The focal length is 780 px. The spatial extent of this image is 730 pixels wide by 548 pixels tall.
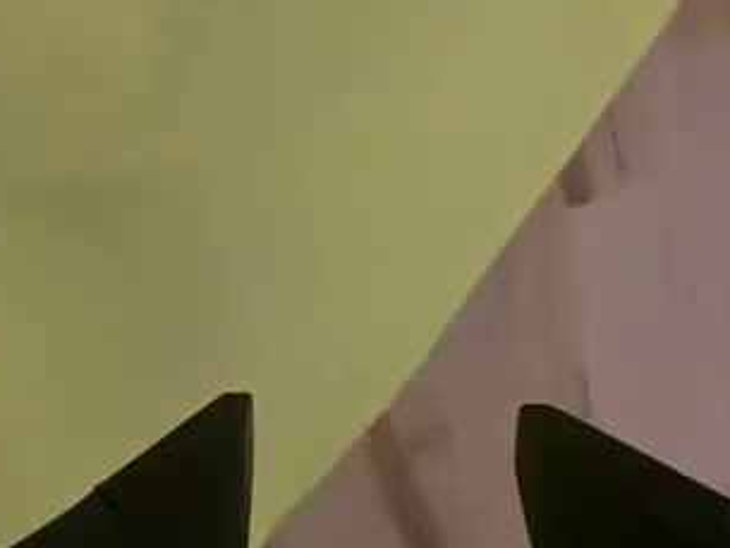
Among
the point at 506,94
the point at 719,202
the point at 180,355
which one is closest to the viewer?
the point at 180,355

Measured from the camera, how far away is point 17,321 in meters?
0.147

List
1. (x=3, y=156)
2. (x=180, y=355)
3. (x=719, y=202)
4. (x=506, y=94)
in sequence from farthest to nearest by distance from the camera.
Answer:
(x=719, y=202), (x=506, y=94), (x=180, y=355), (x=3, y=156)

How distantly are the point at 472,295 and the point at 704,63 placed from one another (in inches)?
3.75

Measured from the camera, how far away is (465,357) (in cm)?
20.2

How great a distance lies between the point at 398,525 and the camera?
0.664 feet

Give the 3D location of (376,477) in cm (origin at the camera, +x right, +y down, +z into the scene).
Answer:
(0.3, 5.2, 19.6)

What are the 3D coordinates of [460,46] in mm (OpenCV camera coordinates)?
(22, -53, 183)

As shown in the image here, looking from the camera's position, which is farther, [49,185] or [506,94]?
[506,94]

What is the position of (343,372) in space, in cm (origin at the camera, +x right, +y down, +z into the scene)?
(-0.5, 2.4, 18.5)

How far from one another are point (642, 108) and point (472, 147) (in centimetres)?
5.6

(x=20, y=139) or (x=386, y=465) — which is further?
(x=386, y=465)

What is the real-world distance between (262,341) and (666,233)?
125mm

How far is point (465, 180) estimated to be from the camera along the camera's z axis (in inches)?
7.52

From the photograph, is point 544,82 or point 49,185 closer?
point 49,185

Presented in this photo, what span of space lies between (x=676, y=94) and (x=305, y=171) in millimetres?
113

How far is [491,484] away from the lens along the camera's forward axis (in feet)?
0.706

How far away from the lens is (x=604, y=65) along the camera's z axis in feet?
0.671

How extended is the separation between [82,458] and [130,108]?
73 millimetres

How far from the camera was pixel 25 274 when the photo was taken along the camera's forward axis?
0.146 m

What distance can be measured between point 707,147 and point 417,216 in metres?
0.098

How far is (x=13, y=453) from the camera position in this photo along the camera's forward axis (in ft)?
0.495

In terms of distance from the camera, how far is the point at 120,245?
0.154m
